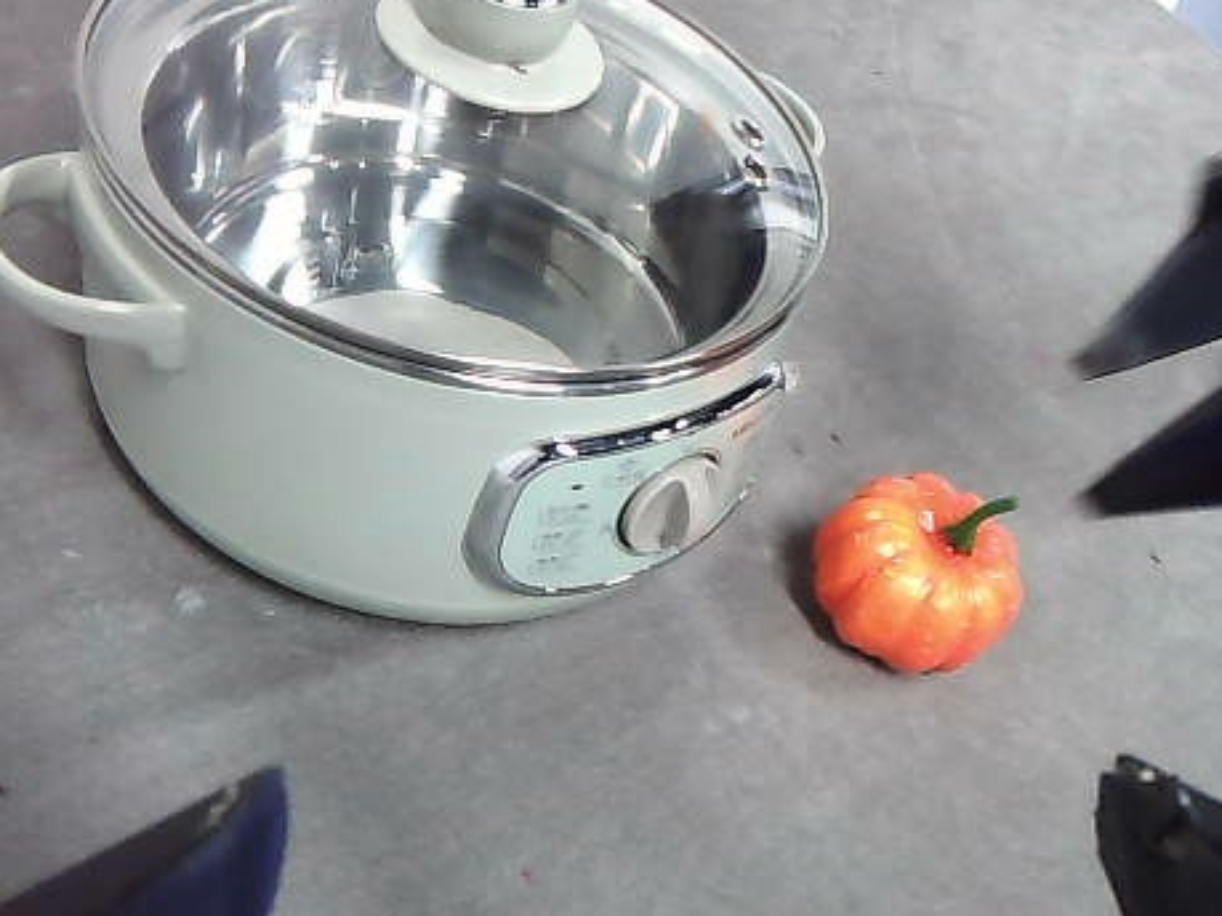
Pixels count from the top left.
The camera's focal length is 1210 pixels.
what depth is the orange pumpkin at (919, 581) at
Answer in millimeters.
462
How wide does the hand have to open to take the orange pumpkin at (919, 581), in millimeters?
81
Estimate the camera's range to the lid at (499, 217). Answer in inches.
19.3
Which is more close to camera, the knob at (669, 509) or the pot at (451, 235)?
knob
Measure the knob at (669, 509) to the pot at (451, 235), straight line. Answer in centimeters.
17.3
